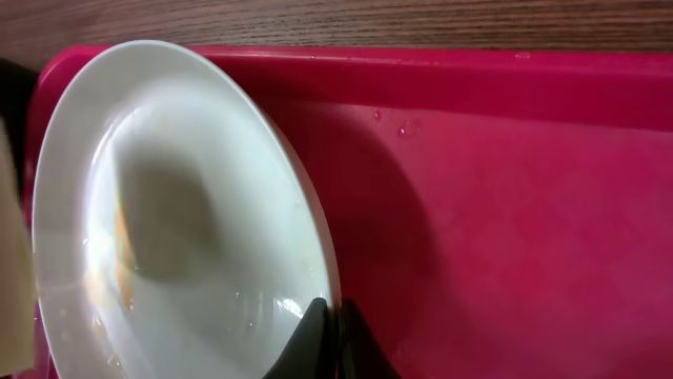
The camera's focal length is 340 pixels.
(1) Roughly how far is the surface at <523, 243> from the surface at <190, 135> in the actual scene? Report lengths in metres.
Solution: 0.124 m.
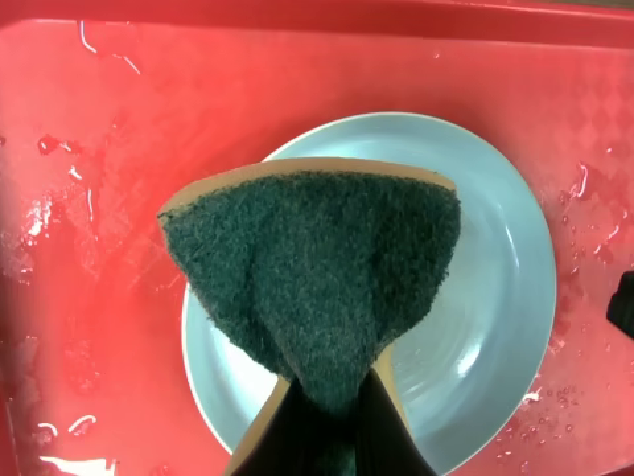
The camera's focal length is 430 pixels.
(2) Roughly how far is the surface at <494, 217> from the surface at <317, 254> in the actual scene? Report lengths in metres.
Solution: 0.172 m.
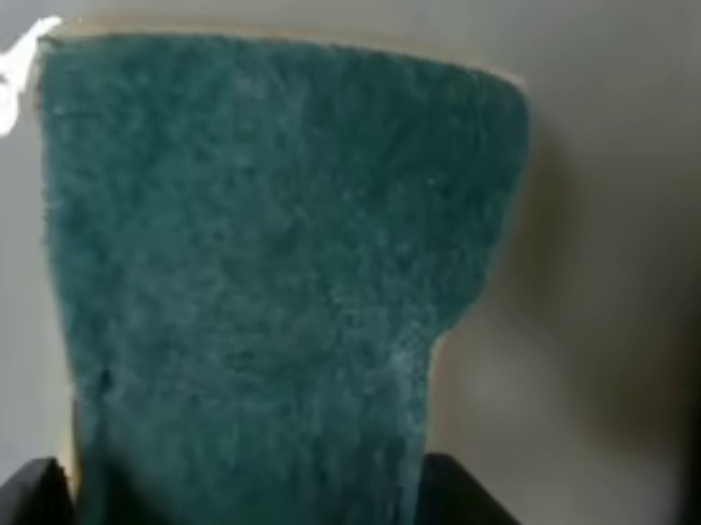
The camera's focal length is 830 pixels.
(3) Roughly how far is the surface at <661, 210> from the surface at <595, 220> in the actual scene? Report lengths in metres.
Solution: 0.009 m.
